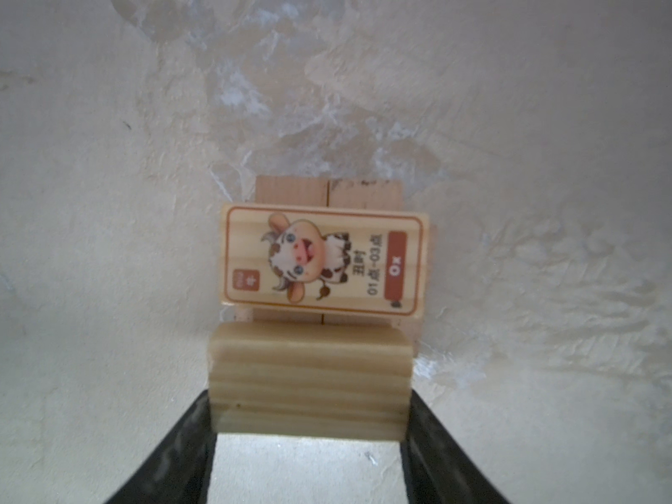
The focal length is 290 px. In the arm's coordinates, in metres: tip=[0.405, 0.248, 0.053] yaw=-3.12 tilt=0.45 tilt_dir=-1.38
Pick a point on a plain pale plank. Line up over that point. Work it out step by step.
Plain pale plank: pixel (296, 379)
Spot straight below the gripper: (304, 410)
Gap right in the image ≈ -0.002 m
Gap up in the image ≈ 0.016 m
Image right, in the arm's axes = (cos(yaw), sin(yaw)) = (cos(-3.12), sin(-3.12)) = (-1.000, -0.022)
Image up, in the arm's axes = (-sin(yaw), cos(yaw)) = (0.022, -1.000)
Move = gap right × image right + gap up × image up = -0.002 × (-1.000, -0.022) + 0.016 × (0.022, -1.000) = (0.002, -0.016) m
Target = tip + move = (0.405, 0.248) + (0.002, -0.016) = (0.407, 0.232) m
Length of the move = √(0.002² + (-0.016)²) = 0.016 m
Lined up before the move (within 0.02 m)? 0.016 < 0.02, so yes
